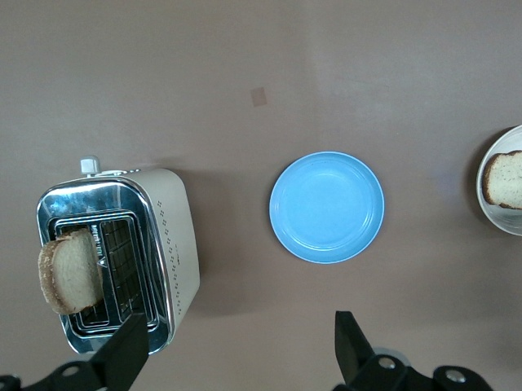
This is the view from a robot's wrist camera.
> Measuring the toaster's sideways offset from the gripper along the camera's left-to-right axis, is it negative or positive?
Negative
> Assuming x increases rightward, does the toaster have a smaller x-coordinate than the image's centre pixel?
Yes
